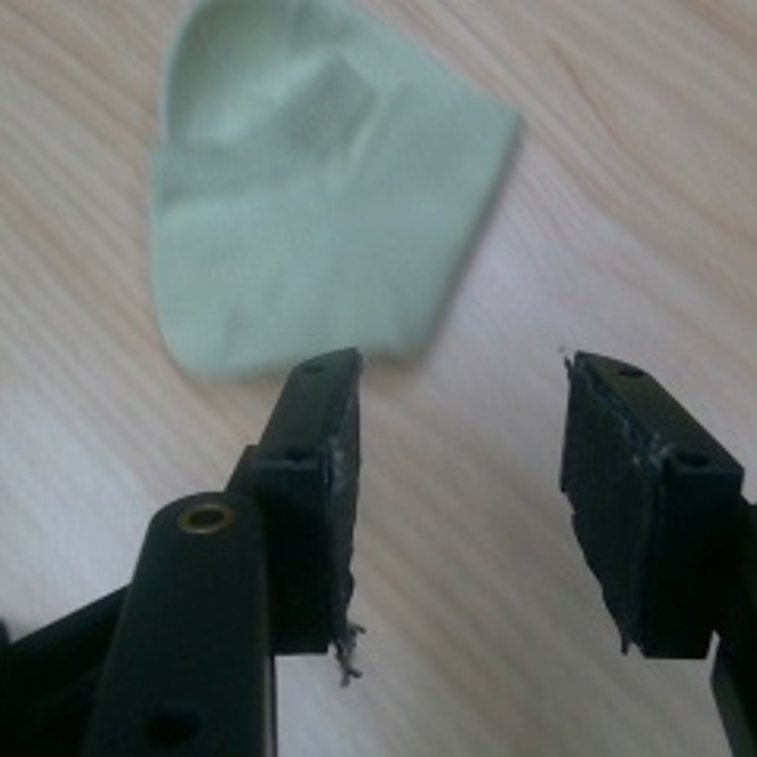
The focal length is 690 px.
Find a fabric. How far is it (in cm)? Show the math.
Position in the image: (329, 159)
Edge pixels: (152, 187), (496, 187)
Size in the image = 496 − 152 = 344 px
Real size ≈ 9.2 cm
Depth = focal length × real size ÷ size in the image = 690 × 9.2 ÷ 344 = 18.5 cm
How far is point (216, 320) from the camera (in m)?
0.177
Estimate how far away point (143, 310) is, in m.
0.186
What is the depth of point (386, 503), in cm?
17.0
